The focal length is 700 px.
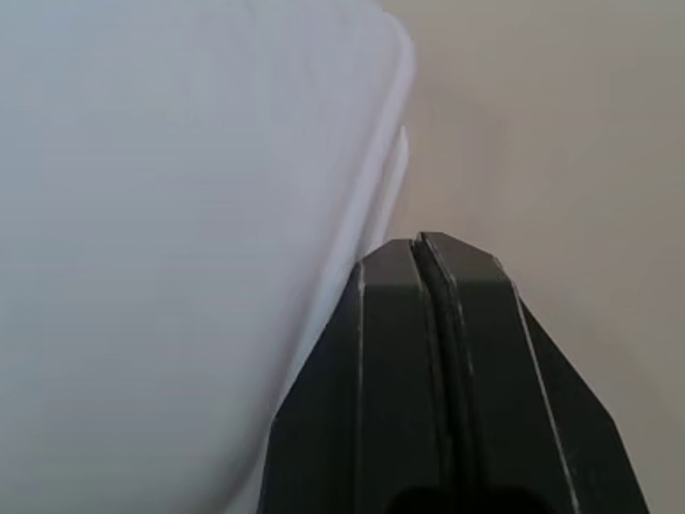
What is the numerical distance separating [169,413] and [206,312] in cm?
1.2

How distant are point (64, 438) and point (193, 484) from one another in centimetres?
1.4

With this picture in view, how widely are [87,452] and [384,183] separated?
52mm

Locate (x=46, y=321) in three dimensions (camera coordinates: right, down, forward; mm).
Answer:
(-34, 7, 81)

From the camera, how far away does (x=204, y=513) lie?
0.240 feet

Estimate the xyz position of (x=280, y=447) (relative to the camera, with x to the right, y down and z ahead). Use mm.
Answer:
(-5, 16, 62)

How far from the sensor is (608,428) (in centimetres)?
6.2

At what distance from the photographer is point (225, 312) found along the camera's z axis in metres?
0.083

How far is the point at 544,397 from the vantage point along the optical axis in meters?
0.063

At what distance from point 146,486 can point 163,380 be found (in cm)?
1.1

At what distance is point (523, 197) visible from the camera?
11.4 cm

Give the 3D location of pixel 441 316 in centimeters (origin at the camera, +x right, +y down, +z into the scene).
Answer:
(1.0, 0.6, 7.0)

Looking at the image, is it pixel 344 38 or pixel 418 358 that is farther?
pixel 344 38

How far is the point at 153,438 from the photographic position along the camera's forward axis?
0.075m

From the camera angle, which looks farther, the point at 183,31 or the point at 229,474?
the point at 183,31

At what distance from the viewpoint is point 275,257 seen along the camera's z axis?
0.088 m

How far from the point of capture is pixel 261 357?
8.0 centimetres

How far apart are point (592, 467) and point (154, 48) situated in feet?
0.276

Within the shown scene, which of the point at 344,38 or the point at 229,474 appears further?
the point at 344,38

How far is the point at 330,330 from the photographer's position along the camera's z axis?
0.228 feet

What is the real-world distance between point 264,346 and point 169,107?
4.0cm
